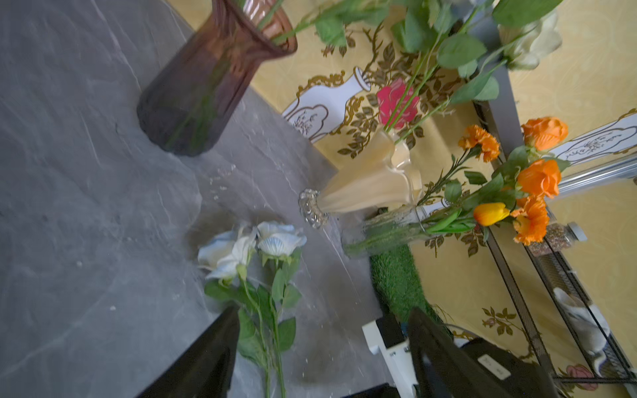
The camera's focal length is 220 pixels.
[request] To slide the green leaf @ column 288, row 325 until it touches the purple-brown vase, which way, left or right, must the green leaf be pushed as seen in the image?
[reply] Left.
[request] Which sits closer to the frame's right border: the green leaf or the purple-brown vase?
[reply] The green leaf.
